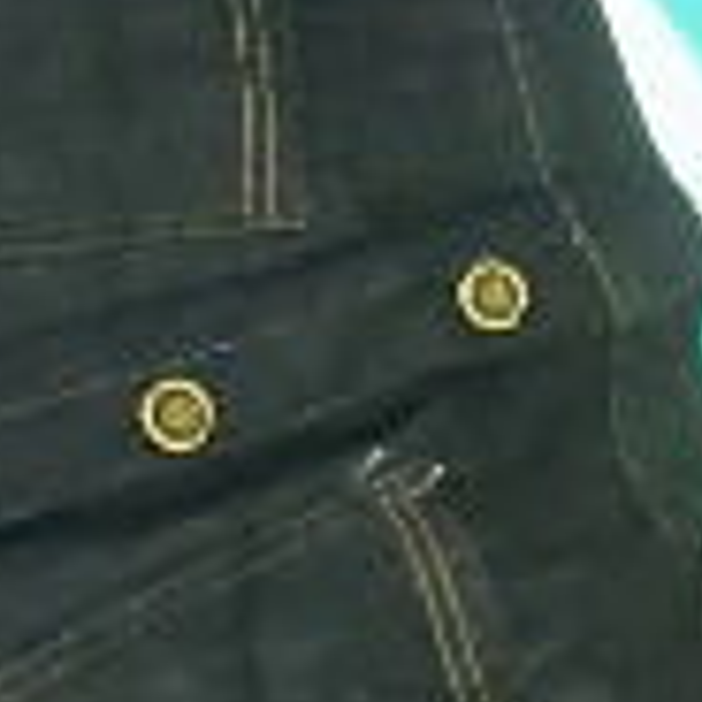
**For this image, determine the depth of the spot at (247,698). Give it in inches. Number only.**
17.3

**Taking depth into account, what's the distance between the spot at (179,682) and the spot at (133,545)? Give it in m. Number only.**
0.034

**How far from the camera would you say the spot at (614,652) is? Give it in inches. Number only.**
19.0

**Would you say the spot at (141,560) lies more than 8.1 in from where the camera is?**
yes

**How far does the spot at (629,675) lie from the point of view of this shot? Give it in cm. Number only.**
48.2

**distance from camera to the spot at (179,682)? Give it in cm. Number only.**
43.1

